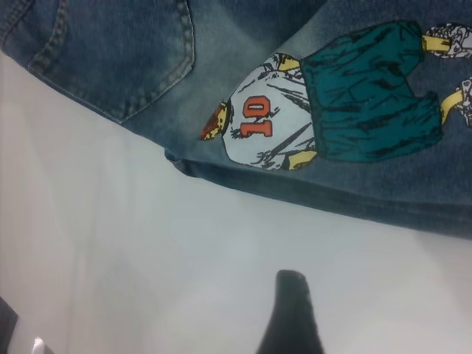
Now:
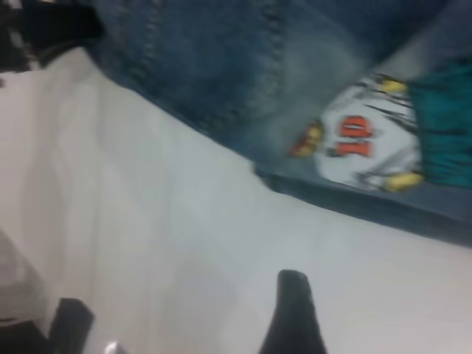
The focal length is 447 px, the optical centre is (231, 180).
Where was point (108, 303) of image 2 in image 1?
[25, 293]
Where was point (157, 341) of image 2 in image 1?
[78, 330]
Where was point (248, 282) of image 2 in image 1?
[169, 265]
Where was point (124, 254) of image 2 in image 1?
[41, 241]
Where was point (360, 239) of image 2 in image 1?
[275, 219]
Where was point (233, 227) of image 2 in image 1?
[154, 210]
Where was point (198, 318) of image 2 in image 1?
[119, 304]
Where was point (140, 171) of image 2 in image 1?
[57, 153]
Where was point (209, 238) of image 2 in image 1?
[129, 222]
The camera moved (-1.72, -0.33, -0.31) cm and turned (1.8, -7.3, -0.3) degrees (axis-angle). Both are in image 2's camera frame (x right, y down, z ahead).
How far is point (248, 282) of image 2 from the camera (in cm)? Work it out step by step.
Match in image 1: (169, 265)
Lens distortion: small
With the camera's turn undone = (169, 265) rotated by (-1.8, 7.3, 0.3) degrees = (226, 279)
Shift in x = 226 - 248 = -22 px
Pixels from centre = 226 - 231 = -5 px
Depth = (focal length · move right - pixels from centre · move ahead) / shift = (447 · (-1.72) - (-5) · (-0.31)) / (-22) = (-768.84 - 1.55) / (-22) = -770.39 / (-22) = 35.0 cm
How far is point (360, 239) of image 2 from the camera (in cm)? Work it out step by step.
Match in image 1: (275, 219)
Lens distortion: small
With the camera's turn undone = (275, 219) rotated by (-1.8, 7.3, 0.3) degrees = (334, 235)
Shift in x = 334 - 360 = -26 px
Pixels from centre = 334 - 231 = 103 px
Depth = (focal length · move right - pixels from centre · move ahead) / shift = (447 · (-1.72) - 103 · (-0.31)) / (-26) = (-768.84 - (-31.93)) / (-26) = -736.91 / (-26) = 28.3 cm
